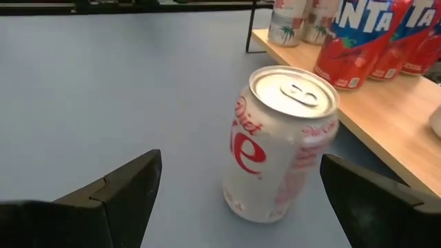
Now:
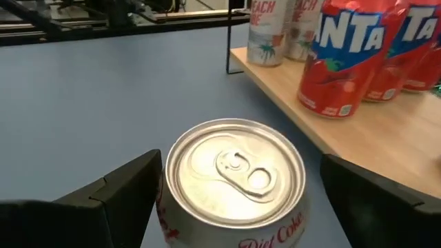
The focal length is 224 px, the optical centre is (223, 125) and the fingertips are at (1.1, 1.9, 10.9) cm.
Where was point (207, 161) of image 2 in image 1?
[274, 87]
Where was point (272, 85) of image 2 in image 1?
[290, 61]
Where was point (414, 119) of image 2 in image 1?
[411, 96]
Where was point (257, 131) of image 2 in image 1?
[303, 76]
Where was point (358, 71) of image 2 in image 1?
[368, 49]
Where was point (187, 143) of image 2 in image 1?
[259, 77]
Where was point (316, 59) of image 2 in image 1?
[335, 37]
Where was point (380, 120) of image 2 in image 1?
[382, 94]
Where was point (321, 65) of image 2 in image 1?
[338, 42]
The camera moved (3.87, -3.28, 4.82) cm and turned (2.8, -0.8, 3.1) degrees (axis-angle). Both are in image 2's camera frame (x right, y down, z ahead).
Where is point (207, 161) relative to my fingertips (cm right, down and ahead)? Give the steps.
In image 1: (274, 87)
Lens distortion: small
Without the rotation = (274, 87) rotated by (-2.8, 0.8, -3.1) degrees = (275, 95)
Shift in x = 275 - 207 = 68 px
Pixels from centre = 275 - 223 = 52 px
Depth = (focal length * move right - pixels from centre * move ahead) / shift = (224 * 3.87 - 52 * 4.82) / 68 = (866.88 - 250.64) / 68 = 616.24 / 68 = 9.1 cm
Right of the camera = (x - centre x) * depth / focal length = (207 - 223) * 9.1 / 224 = -0.7 cm
Down from the camera = (y - centre y) * depth / focal length = (161 - 125) * 9.1 / 224 = 1.5 cm
From the fingertips = (right, down, depth) - fingertips = (-0.7, 1.5, 9.1) - (1.1, 1.9, 10.9) = (-1.8, -0.4, -1.8) cm
Between the fingers? yes
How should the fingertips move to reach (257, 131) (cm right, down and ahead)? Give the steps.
In image 1: (303, 76)
Lens distortion: small
Without the rotation = (303, 76) rotated by (-2.8, 0.8, -3.1) degrees = (303, 83)
Shift in y = 83 - 131 = -48 px
Pixels from centre = 83 - 125 = -42 px
Depth = (focal length * move down - pixels from centre * move ahead) / shift = (224 * (-3.28) - (-42) * 4.82) / (-48) = (-734.72 - (-202.44)) / (-48) = -532.28 / (-48) = 11.1 cm
Right of the camera = (x - centre x) * depth / focal length = (257 - 223) * 11.1 / 224 = 1.7 cm
Down from the camera = (y - centre y) * depth / focal length = (131 - 125) * 11.1 / 224 = 0.3 cm
From the fingertips = (right, down, depth) - fingertips = (1.7, 0.3, 11.1) - (1.1, 1.9, 10.9) = (0.6, -1.6, 0.2) cm
Between the fingers? maybe
